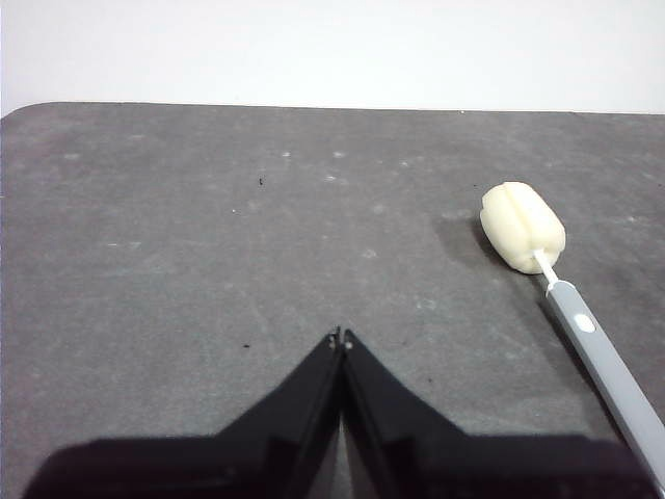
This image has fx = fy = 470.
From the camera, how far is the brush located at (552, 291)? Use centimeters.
33 cm

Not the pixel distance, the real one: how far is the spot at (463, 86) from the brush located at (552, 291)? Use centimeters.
50 cm

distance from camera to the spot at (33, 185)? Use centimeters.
46 cm

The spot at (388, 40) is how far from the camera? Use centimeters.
69 cm

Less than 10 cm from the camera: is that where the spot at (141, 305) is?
No

